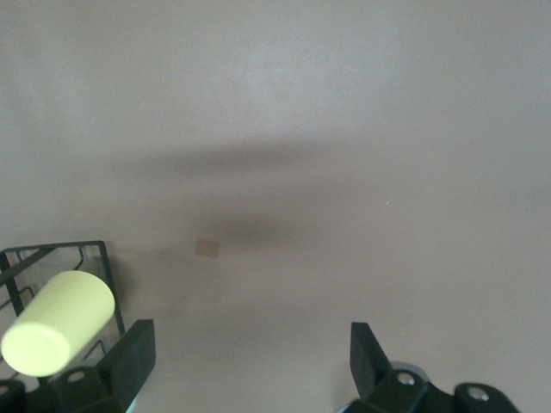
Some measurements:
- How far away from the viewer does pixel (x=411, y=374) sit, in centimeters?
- About 10.5 centimetres.
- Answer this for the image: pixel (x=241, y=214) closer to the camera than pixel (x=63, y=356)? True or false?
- False.
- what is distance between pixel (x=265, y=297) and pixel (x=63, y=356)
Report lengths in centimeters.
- About 24.4 centimetres.
